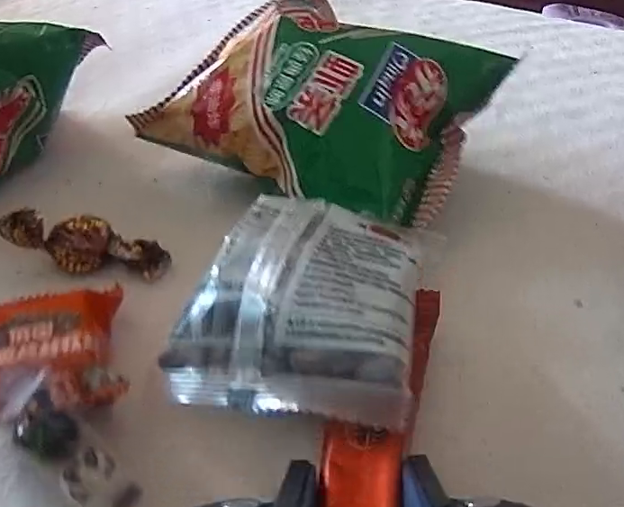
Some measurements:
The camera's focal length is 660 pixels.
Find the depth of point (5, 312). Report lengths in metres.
0.199

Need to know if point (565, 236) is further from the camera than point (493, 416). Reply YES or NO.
YES

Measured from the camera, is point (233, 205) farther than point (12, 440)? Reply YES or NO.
YES

